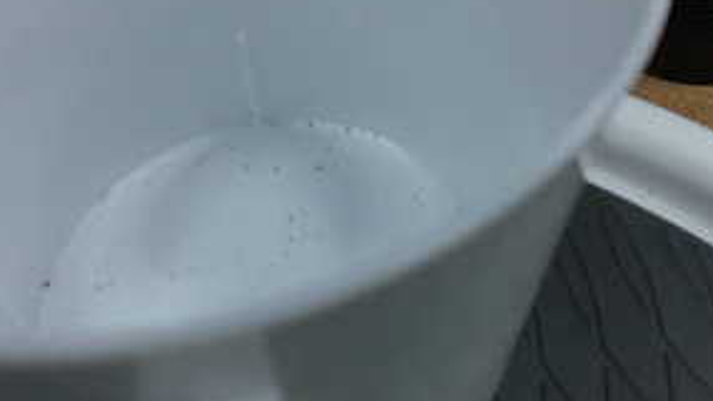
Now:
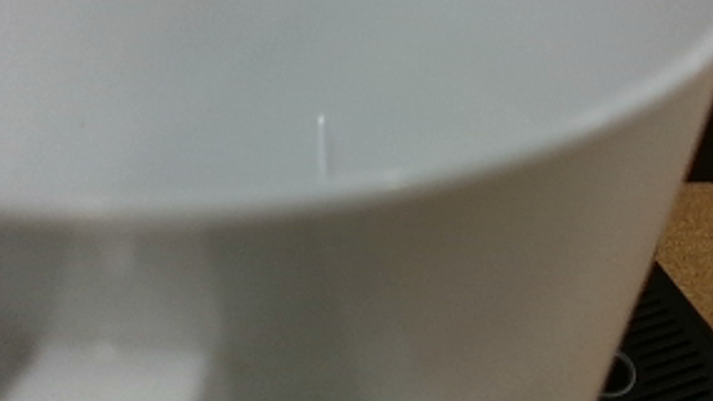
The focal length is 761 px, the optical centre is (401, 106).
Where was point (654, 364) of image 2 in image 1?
out of view
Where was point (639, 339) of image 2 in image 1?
out of view
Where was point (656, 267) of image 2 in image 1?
out of view
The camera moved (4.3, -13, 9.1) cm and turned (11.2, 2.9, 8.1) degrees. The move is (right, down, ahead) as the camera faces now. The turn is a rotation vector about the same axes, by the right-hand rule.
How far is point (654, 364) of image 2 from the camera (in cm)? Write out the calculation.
Same point in image 1: out of view, so can't triangulate
Estimated depth: about 35.3 cm
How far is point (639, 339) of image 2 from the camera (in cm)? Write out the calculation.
Same point in image 1: out of view, so can't triangulate
Estimated depth: about 36.4 cm
